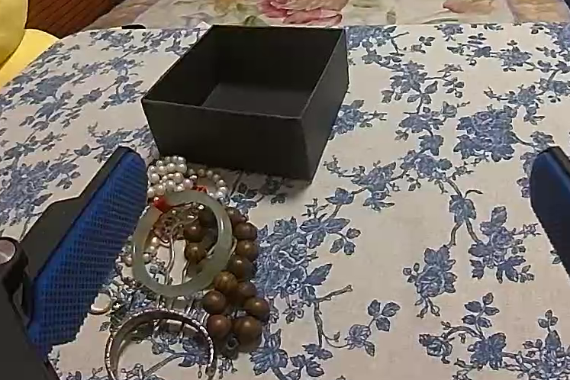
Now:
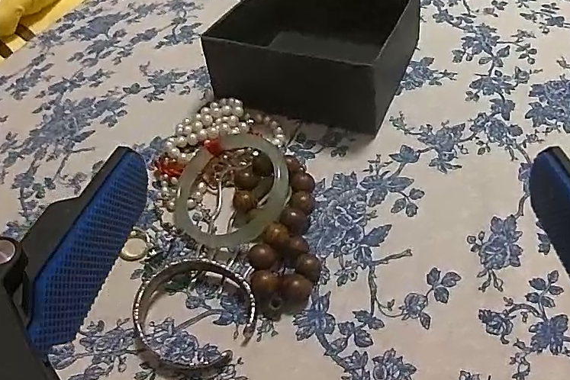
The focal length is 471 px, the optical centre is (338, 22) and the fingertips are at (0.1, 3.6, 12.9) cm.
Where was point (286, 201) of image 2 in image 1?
[232, 250]
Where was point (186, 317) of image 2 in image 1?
[153, 362]
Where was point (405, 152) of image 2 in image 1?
[340, 195]
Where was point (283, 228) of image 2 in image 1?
[230, 275]
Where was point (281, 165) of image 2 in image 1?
[224, 217]
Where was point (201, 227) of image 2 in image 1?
[158, 278]
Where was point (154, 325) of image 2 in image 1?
[126, 371]
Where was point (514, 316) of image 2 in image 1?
[453, 338]
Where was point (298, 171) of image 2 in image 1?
[240, 221]
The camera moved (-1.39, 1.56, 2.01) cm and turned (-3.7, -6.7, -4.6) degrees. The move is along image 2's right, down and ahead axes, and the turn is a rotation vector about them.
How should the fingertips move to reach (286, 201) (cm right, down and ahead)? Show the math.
Match in image 1: (232, 250)
Lens distortion: too large to triangulate
Depth ≈ 23.4 cm
Right of the camera ≈ -2.7 cm
Down from the camera ≈ 9.4 cm
From the fingertips = (right, down, depth) - fingertips = (-2.7, 9.4, 23.4) - (0.1, 3.6, 12.9) = (-2.8, 5.8, 10.5) cm
Would the fingertips close on that exact spot? no
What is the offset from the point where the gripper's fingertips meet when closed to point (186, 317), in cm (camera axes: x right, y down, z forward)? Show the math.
Match in image 1: (153, 362)
Lens distortion: too large to triangulate
Depth ≈ 19.1 cm
Right of the camera ≈ -7.5 cm
Down from the camera ≈ 14.6 cm
From the fingertips = (right, down, depth) - fingertips = (-7.5, 14.6, 19.1) - (0.1, 3.6, 12.9) = (-7.6, 11.0, 6.2) cm
Would the fingertips close on that exact spot? no
